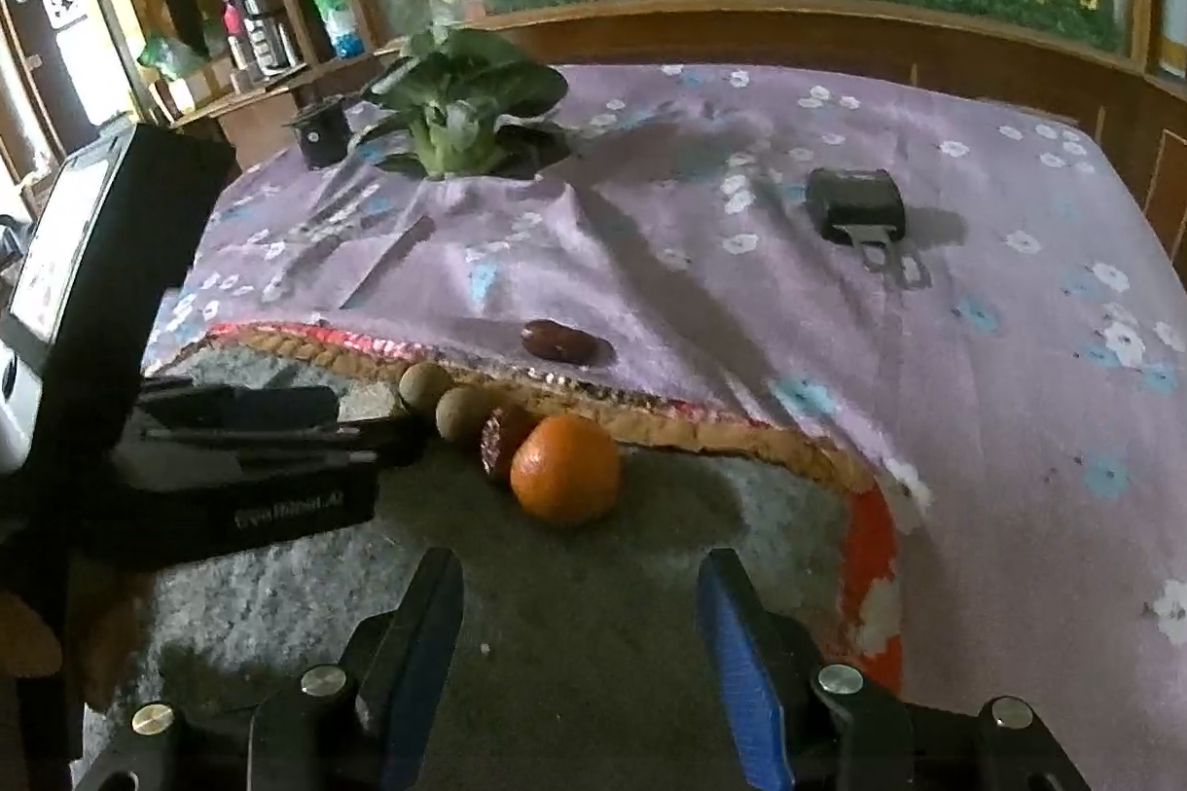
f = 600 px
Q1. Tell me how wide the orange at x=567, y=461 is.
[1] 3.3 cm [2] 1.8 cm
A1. 1

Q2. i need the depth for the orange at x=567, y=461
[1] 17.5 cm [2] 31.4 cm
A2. 1

